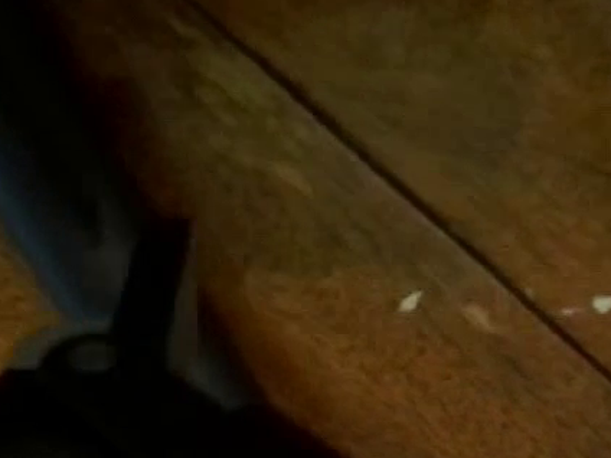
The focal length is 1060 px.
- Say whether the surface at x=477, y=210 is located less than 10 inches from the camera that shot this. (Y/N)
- Y
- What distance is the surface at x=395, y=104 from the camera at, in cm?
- about 19.5 centimeters
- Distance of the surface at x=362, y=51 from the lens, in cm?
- about 19.0 centimeters
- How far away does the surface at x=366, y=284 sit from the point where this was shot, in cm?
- about 21.5 centimeters
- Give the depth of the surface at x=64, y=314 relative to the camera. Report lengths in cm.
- about 20.0 centimeters
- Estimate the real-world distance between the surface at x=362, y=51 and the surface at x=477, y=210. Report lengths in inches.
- about 1.6 inches
